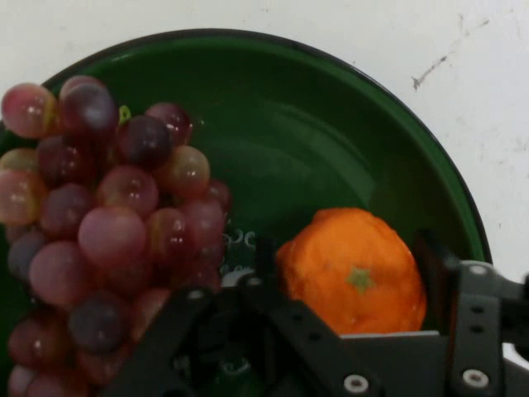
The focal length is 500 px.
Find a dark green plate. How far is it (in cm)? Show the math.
Location: (300, 132)
Endpoints: (232, 219), (347, 64)
Size in the image = sqrt((347 - 232)^2 + (219 - 64)^2) = 193 px
Actual size ≈ 8.4 cm
Distance = focal length * actual size / size in the image = 500 * 8.4 / 193 = 21.8 cm
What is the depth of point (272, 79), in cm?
21.9
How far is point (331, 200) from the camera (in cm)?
22.7
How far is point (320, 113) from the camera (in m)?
0.221
